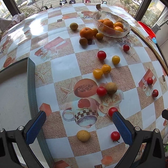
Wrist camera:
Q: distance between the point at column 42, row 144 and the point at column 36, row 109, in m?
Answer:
0.08 meters.
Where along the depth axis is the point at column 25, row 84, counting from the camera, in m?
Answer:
0.17 meters.
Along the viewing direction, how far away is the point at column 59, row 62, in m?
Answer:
0.19 meters.
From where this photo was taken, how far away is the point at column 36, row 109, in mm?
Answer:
145 millimeters.
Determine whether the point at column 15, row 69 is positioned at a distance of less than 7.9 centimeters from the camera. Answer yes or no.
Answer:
No.
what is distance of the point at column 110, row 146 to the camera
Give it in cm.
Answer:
14 centimeters.
